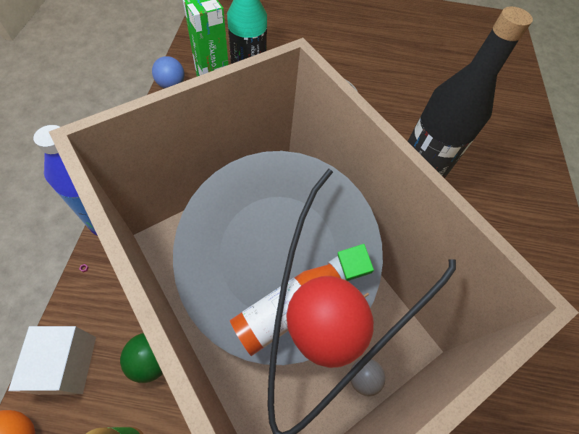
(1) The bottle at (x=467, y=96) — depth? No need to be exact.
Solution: 43 cm.
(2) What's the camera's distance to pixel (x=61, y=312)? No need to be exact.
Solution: 49 cm.
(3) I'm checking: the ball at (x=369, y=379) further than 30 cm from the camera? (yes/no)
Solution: Yes.
